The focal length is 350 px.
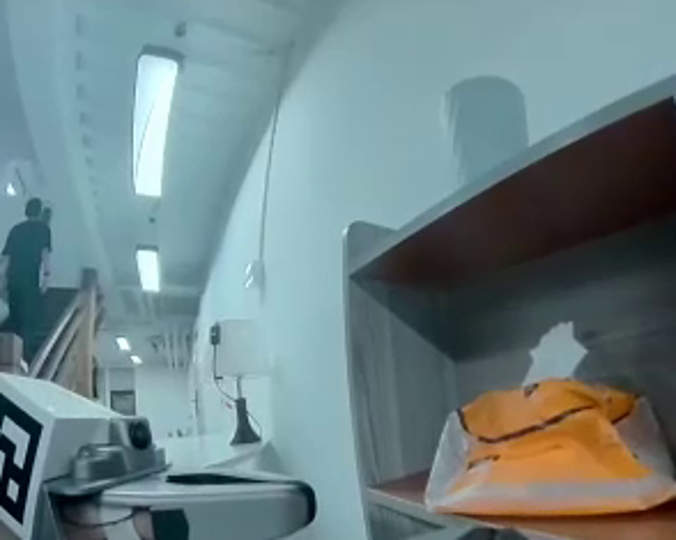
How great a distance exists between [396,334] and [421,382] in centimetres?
5.9

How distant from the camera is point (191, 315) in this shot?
5.129 m

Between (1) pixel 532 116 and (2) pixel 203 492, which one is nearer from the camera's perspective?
(2) pixel 203 492

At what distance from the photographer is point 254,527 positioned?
6.03 inches

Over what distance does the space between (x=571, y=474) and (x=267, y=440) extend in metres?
1.162

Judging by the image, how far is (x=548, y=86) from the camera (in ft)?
1.068

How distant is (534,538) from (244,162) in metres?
2.511

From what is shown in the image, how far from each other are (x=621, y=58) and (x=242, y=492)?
0.449 m

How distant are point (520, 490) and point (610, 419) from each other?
0.250 ft

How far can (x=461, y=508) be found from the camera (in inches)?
6.87

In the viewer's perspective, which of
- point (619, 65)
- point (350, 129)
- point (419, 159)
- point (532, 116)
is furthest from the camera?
point (350, 129)

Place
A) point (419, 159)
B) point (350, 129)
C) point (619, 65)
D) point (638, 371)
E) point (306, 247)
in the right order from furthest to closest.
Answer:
point (306, 247), point (350, 129), point (419, 159), point (619, 65), point (638, 371)

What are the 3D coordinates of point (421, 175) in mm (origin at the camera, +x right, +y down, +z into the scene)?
(116, -142, 517)

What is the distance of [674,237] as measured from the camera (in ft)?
0.584

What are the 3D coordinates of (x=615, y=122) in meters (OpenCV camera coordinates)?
(0.120, -0.080, 0.129)

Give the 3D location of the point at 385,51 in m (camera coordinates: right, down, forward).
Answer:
(0.068, -0.480, 0.751)

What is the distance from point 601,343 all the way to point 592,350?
1.1 centimetres

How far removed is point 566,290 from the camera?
25.9cm

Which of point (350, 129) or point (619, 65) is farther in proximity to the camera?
point (350, 129)

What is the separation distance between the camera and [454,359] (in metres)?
0.375

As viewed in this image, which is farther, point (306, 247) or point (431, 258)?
point (306, 247)

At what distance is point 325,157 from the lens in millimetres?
942

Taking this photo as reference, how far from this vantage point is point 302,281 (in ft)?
3.127
